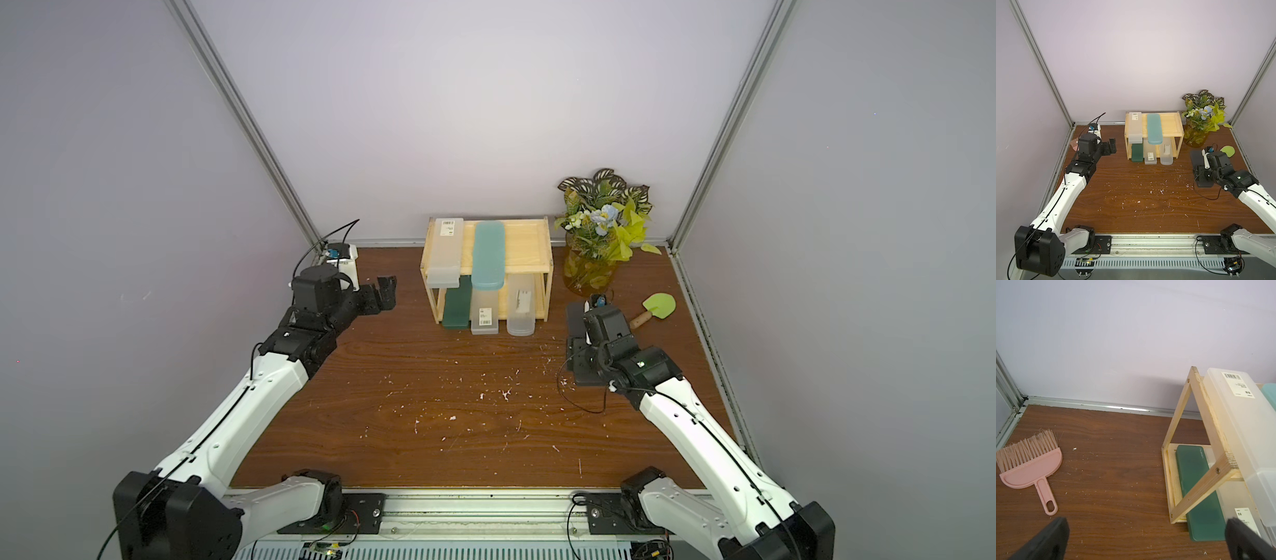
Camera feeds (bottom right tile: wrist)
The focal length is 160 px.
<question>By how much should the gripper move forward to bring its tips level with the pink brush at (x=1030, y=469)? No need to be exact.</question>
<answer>21 centimetres</answer>
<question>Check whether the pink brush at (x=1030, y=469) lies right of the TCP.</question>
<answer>nope</answer>
